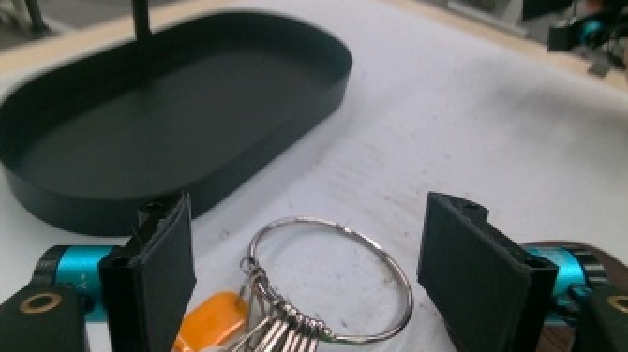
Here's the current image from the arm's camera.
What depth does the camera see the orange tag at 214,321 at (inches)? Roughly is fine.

8

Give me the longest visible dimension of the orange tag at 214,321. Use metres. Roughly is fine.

0.04

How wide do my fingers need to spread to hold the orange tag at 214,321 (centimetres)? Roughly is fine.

2

